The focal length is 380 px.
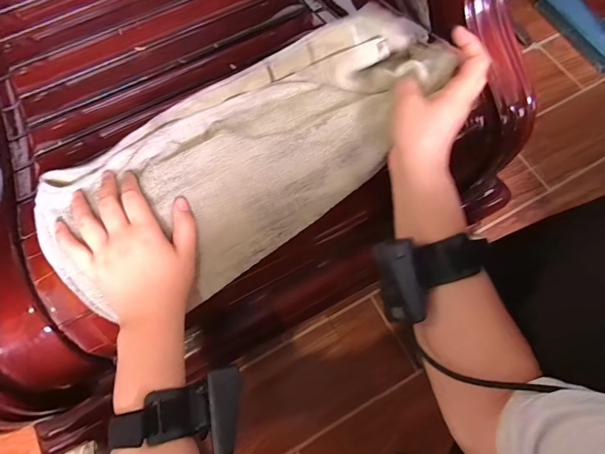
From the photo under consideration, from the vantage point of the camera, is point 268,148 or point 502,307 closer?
point 502,307

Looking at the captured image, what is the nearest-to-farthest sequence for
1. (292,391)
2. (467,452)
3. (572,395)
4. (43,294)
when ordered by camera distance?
(572,395)
(467,452)
(43,294)
(292,391)

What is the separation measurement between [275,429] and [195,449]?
1.621 ft

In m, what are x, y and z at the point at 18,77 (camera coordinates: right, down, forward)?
(-0.364, -0.192, 0.481)

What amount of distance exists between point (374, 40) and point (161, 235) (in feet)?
0.933

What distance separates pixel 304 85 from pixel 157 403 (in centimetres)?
32.4

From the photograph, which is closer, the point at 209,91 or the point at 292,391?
the point at 209,91

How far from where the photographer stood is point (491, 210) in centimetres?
65.2

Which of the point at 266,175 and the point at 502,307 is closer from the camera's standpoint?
the point at 502,307

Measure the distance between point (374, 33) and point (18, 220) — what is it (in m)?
0.408

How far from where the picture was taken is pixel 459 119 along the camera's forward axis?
0.337 meters

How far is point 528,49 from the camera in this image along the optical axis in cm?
93.9

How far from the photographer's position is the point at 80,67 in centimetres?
50.8

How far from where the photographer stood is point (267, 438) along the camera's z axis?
2.444ft

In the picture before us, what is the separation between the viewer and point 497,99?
0.428 metres

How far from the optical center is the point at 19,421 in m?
0.379

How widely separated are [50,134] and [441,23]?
1.537 ft

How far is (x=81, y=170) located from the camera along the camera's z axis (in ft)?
1.165

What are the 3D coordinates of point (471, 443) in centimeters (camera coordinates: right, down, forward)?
(13.5, 17.2, 31.2)

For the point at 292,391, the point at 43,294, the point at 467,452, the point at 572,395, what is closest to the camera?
the point at 572,395

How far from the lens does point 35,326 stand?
1.152 ft

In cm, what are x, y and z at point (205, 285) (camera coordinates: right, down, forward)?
(-9.6, 5.7, 37.9)

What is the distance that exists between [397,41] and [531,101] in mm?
172
